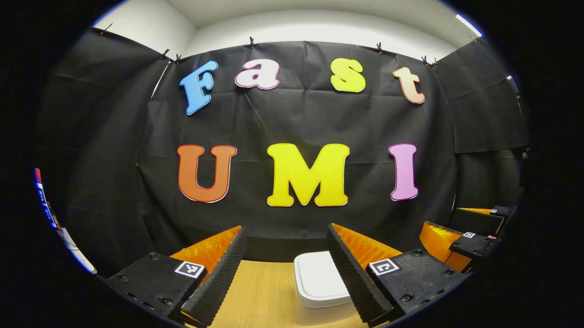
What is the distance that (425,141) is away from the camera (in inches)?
24.83

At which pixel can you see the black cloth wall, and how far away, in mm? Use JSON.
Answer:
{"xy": [300, 123], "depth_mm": 676}

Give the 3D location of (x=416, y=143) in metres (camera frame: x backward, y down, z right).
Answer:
(-0.636, -0.103, 0.602)

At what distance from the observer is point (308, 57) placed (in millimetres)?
696

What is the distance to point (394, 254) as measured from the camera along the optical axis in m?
0.078

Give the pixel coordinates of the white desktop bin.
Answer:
[320,280]

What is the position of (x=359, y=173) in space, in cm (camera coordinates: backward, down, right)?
(-65.0, 4.6, 27.8)

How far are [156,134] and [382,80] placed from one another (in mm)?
1194

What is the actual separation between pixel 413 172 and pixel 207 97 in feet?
3.430

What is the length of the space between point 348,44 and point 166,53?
1.145m

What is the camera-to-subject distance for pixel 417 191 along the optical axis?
63.2cm

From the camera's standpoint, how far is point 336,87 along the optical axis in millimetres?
688

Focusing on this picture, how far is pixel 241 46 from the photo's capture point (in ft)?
2.175

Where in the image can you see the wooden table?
(263,293)

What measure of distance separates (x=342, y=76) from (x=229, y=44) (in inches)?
28.81

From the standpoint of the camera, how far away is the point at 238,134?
0.667 meters

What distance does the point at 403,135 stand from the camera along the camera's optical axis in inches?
25.49
